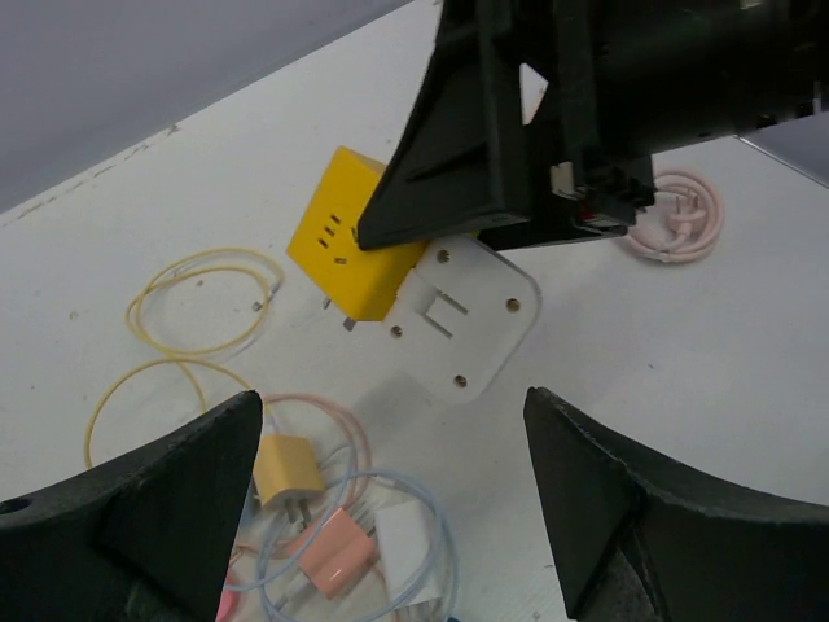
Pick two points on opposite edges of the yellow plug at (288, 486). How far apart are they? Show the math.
Physical size ~ 5.3 cm
Endpoints: (288, 436), (288, 515)
Apparent size = 515 - 436 = 79 px
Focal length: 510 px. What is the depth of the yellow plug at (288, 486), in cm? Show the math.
Depth = focal length * physical size / apparent size = 510 * 5.3 / 79 = 34.2 cm
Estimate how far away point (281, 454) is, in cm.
33.4
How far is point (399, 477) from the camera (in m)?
0.37
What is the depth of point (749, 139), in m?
0.59
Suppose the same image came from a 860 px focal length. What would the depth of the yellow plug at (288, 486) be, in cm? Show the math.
Depth = focal length * physical size / apparent size = 860 * 5.3 / 79 = 57.7 cm
